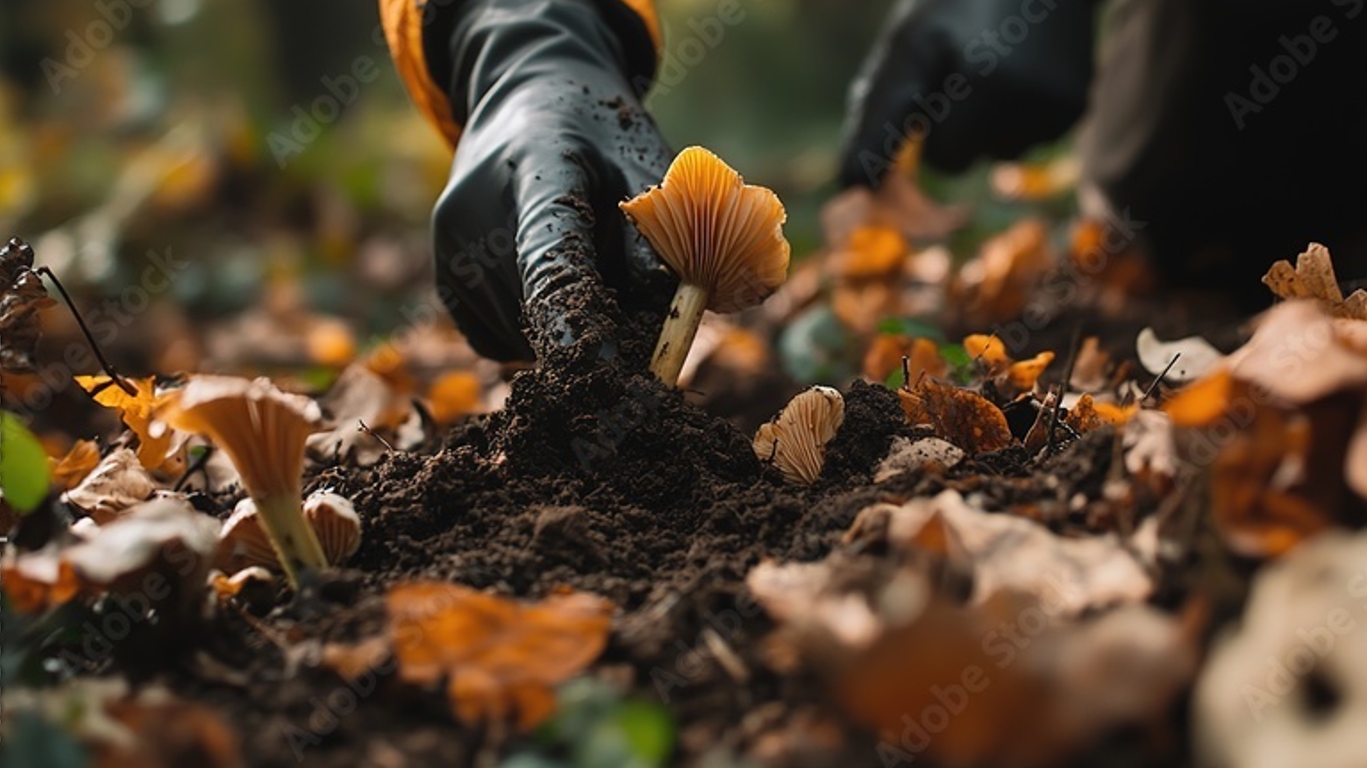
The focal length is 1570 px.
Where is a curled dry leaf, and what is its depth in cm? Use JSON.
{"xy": [1366, 309], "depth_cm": 59.2}
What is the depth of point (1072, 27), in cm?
84.6
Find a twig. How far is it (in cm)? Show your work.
Position in the image: (91, 337)
Endpoints: (43, 266), (130, 396)
Apparent size = sqrt((130 - 43)^2 + (396 - 266)^2) = 156 px
Physical size: about 6.1 cm
Distance = focal length * physical size / apparent size = 1570 * 6.1 / 156 = 61.4 cm
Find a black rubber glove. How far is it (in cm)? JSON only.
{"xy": [542, 170], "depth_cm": 63.3}
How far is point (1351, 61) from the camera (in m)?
0.94
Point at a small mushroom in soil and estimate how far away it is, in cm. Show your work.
Position in the image: (710, 246)
Endpoints: (676, 384), (720, 159)
Apparent size = sqrt((720 - 676)^2 + (384 - 159)^2) = 229 px
Physical size: about 8.4 cm
Distance = focal length * physical size / apparent size = 1570 * 8.4 / 229 = 57.6 cm
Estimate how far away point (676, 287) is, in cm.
60.6
